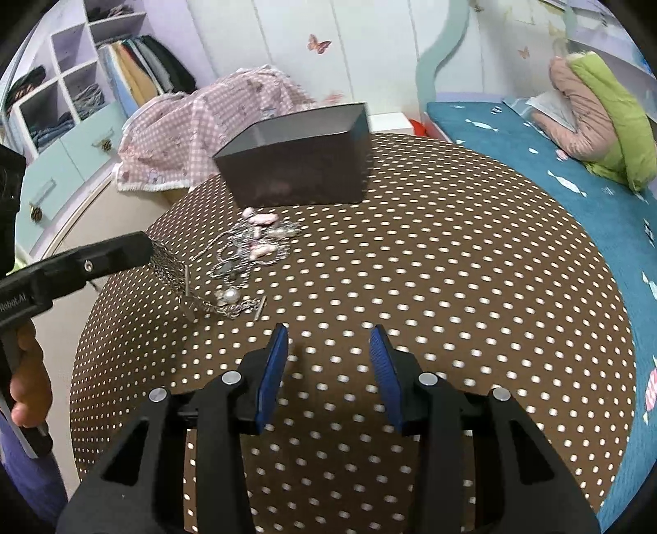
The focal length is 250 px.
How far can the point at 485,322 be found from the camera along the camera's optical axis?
0.12 meters

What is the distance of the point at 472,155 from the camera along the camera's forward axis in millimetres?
235

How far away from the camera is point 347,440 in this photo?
0.10 m

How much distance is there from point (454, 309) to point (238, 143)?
0.25 meters

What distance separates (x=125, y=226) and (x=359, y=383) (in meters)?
1.04

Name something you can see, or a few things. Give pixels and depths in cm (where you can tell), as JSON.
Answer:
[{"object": "silver chain", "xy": [173, 267]}, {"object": "polka-dot tablecloth", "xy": [452, 288], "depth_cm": 14.5}, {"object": "pearl bead", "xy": [230, 295], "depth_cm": 17.9}]

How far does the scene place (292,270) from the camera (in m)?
0.19

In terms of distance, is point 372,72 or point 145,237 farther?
point 372,72

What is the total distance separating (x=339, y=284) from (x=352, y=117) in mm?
151

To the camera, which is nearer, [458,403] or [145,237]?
[458,403]

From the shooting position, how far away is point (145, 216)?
84.7 centimetres

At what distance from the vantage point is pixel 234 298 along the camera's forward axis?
0.18 m

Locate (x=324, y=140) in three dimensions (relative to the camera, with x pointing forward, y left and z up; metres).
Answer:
(0.178, 0.002, 0.098)

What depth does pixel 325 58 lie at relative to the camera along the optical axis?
40.14 inches

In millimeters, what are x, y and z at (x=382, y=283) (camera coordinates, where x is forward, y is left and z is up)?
(161, -35, -10)

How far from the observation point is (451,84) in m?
1.02

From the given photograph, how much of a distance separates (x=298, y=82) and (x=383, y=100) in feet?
1.60

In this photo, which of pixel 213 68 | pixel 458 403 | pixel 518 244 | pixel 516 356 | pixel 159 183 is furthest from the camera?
pixel 213 68
